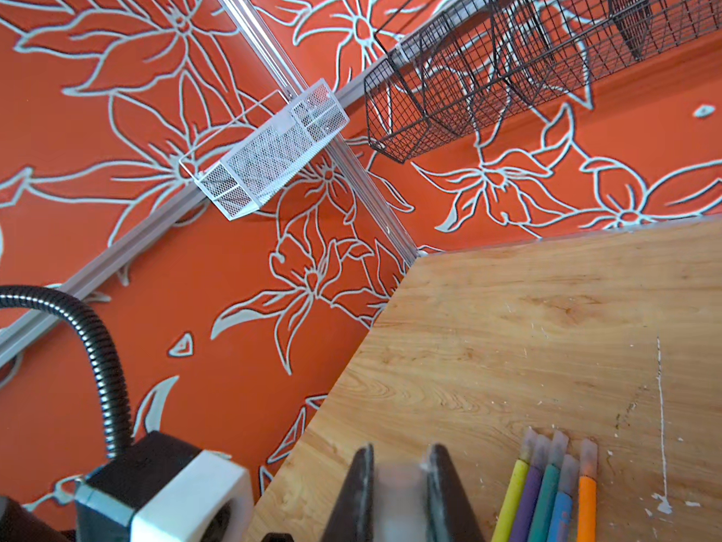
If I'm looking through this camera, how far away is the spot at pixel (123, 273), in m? Approx. 0.614 meters
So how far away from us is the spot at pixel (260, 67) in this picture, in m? Approx. 0.758 meters
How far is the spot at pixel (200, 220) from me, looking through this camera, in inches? Approx. 26.8 inches
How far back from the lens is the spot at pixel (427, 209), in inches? Approx. 32.2 inches
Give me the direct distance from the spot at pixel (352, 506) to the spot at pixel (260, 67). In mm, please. Approx. 836 millimeters
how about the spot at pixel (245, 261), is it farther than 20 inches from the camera Yes
